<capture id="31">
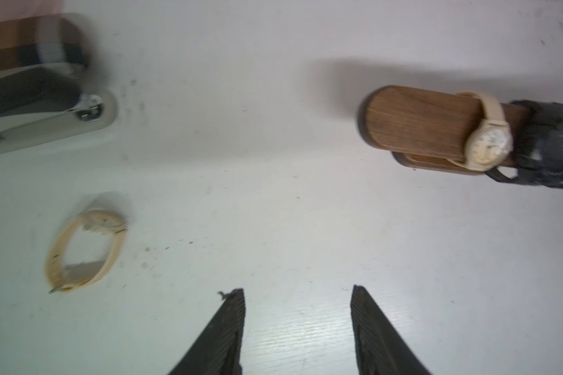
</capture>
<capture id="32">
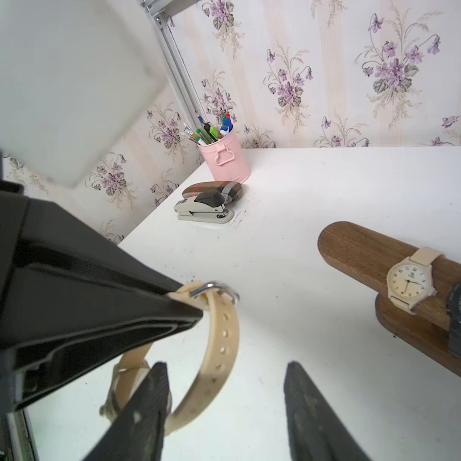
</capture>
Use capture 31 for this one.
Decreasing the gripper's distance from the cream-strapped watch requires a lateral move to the right.
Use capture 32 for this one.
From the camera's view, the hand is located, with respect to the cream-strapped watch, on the left.
